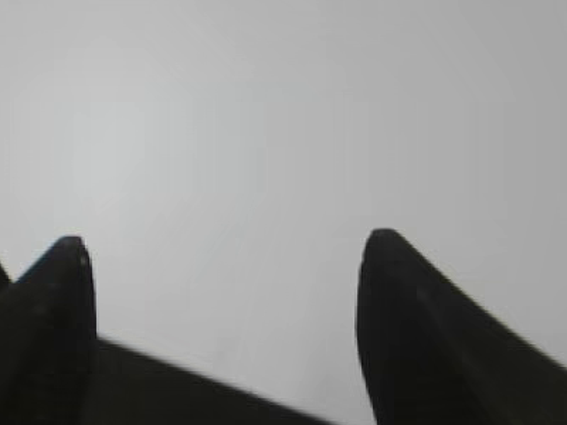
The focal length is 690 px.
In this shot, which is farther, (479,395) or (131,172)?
(131,172)

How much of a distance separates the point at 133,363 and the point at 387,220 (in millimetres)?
131

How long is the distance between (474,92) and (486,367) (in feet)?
0.954

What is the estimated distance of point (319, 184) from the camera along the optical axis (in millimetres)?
332

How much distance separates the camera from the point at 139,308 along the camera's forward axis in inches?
12.19

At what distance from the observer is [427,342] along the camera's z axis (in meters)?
0.092

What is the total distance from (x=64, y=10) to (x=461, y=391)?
1.042ft

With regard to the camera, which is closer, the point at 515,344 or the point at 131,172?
the point at 515,344

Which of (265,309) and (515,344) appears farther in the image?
(265,309)

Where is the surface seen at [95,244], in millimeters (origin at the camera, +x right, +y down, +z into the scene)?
(-85, 15, 315)

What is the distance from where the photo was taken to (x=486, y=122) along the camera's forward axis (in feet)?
1.146

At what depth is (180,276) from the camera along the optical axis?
0.315m

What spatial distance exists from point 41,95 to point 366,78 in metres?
0.161

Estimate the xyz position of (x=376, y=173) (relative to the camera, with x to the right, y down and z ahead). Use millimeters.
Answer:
(44, -19, 337)

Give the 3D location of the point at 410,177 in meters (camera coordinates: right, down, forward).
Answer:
(0.061, -0.017, 0.338)

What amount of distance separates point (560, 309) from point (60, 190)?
23.4 centimetres

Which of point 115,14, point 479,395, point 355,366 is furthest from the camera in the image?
point 115,14

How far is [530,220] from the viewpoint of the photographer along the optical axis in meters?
0.338

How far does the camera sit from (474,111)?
35.0 cm

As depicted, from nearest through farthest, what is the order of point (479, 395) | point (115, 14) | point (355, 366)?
point (479, 395)
point (355, 366)
point (115, 14)

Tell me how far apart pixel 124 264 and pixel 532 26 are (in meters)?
0.241

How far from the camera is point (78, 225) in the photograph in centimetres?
31.6

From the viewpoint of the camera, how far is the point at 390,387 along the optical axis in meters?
0.109
